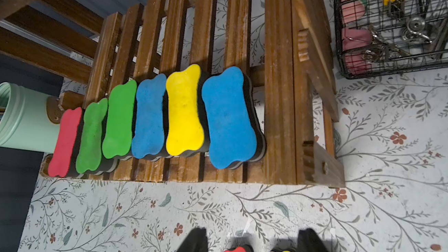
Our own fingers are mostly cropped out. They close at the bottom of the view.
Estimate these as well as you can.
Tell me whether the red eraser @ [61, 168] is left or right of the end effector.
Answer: left
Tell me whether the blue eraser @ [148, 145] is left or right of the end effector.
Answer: left
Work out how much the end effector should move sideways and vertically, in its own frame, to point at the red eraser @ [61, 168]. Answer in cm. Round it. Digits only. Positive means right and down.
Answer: -21, 8
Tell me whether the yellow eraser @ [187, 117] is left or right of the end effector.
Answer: left
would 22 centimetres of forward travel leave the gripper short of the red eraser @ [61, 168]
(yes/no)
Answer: No
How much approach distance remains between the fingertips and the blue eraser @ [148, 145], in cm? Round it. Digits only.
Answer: 11
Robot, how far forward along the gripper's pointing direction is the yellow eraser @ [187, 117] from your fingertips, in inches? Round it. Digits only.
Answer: 4
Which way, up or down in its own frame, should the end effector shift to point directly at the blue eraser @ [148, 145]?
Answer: down
